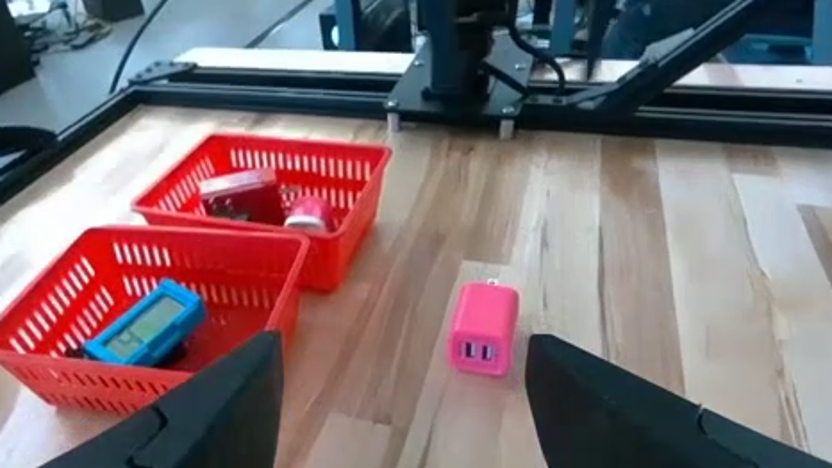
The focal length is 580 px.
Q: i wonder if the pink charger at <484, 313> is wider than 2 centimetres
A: Yes
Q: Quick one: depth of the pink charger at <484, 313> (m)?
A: Depth: 0.313 metres.
